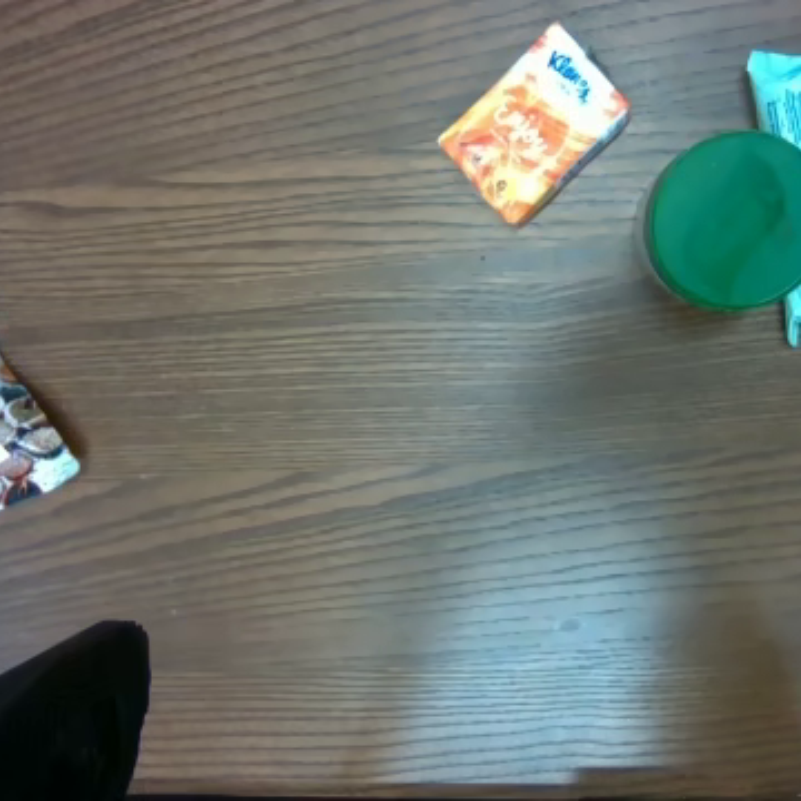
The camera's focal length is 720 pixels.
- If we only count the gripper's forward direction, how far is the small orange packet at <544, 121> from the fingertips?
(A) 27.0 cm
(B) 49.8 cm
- (A)
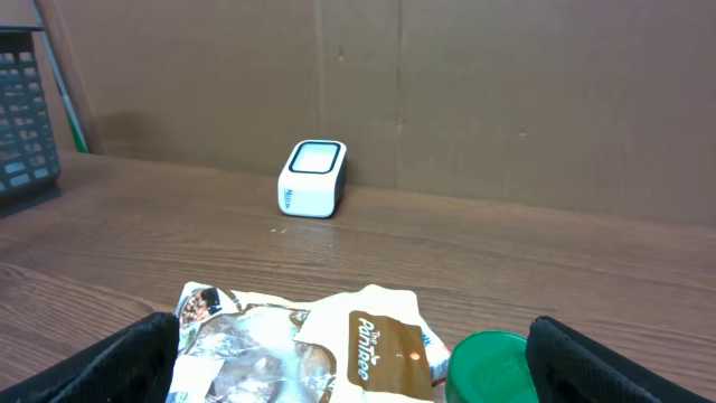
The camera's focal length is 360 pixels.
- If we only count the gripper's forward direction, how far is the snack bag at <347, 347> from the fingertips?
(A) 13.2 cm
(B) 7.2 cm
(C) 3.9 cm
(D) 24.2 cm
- (A)
